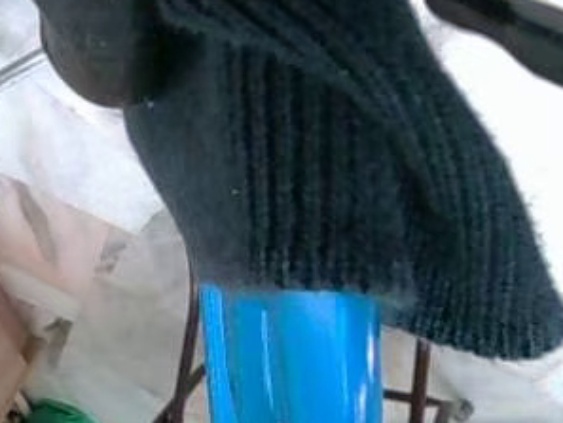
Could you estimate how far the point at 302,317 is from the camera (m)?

Roughly 0.087 m.

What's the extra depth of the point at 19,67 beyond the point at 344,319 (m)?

Roughly 0.878 m.

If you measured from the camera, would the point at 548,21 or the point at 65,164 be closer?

The point at 548,21.

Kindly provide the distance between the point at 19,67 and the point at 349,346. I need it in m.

Roughly 0.967 m.

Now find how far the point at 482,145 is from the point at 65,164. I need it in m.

Roughly 1.350 m.

